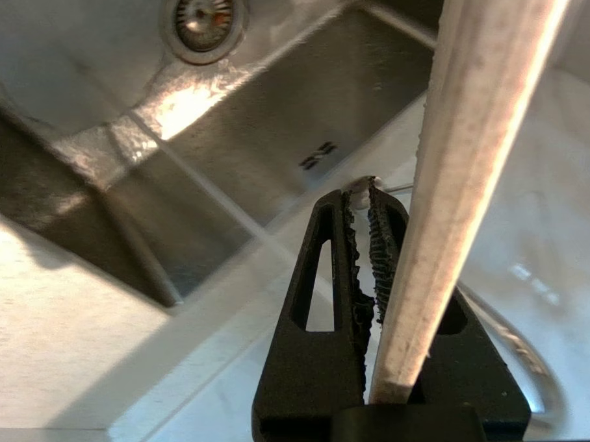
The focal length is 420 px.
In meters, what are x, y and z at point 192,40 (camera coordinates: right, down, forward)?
(-0.122, -0.217, 0.507)

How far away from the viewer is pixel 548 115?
61.8 cm

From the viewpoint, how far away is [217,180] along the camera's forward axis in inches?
21.09

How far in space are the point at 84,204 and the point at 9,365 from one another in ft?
0.718

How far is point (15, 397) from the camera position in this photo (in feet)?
1.198

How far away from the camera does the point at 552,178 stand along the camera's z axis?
569 mm

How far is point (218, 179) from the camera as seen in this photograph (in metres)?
0.537

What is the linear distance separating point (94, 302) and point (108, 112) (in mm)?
244

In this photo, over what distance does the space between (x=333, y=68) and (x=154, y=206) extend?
1.003ft

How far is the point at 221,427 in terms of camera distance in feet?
1.640

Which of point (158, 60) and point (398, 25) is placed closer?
point (158, 60)

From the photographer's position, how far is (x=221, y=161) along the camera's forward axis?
546mm

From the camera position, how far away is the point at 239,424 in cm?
49.4

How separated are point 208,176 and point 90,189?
143 mm

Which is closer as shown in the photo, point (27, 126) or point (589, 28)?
point (27, 126)

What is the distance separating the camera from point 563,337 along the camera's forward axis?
18.66 inches

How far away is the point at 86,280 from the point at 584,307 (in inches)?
21.23

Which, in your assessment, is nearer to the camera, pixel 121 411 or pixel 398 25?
pixel 121 411

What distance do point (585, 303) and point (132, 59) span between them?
23.90 inches

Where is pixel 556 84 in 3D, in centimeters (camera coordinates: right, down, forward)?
(42.2, -22.2, 64.3)

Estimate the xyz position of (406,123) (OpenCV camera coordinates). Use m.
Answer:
(0.145, -0.127, 0.533)

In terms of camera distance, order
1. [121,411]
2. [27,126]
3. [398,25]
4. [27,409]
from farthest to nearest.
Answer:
[398,25], [121,411], [27,126], [27,409]

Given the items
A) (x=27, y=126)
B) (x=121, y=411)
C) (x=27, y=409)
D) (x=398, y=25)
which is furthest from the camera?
(x=398, y=25)
